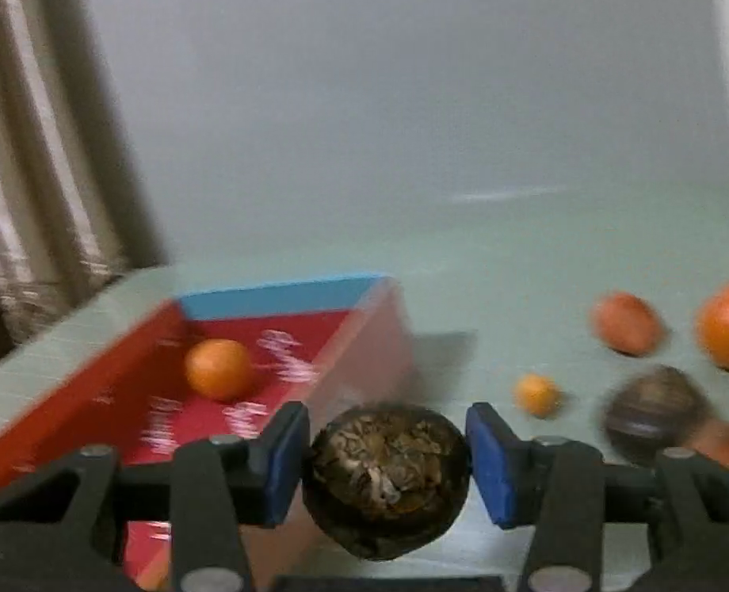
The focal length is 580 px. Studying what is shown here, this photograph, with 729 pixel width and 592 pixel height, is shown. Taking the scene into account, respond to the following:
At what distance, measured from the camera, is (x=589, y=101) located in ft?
1.547

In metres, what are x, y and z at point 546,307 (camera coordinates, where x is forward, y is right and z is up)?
(0.355, 0.113, -0.008)

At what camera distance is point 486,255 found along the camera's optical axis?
465 mm

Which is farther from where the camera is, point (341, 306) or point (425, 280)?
point (425, 280)

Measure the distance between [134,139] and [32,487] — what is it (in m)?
0.761

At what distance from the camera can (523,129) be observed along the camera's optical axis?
0.511 metres

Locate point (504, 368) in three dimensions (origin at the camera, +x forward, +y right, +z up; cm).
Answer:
(31.0, 7.5, -3.9)

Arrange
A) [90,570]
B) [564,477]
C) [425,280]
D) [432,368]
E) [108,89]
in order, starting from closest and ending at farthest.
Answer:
1. [90,570]
2. [564,477]
3. [432,368]
4. [425,280]
5. [108,89]

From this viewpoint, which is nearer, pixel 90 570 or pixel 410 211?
pixel 90 570

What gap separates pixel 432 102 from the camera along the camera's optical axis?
1.776 ft

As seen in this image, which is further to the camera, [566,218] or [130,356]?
[566,218]

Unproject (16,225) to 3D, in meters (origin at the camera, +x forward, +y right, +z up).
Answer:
(0.706, -0.479, 0.092)

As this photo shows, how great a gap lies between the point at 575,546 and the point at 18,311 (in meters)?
0.866

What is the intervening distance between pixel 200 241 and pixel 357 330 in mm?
541

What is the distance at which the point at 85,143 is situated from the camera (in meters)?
0.770

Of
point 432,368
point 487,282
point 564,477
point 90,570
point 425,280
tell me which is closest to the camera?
point 90,570

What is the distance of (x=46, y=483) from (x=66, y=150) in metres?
0.763

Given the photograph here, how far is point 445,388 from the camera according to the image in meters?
0.309

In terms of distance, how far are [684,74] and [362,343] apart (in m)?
0.370

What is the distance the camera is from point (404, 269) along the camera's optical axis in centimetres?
48.9

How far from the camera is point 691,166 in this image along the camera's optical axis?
452 mm

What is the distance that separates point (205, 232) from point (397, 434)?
677 mm

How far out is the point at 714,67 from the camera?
405 millimetres
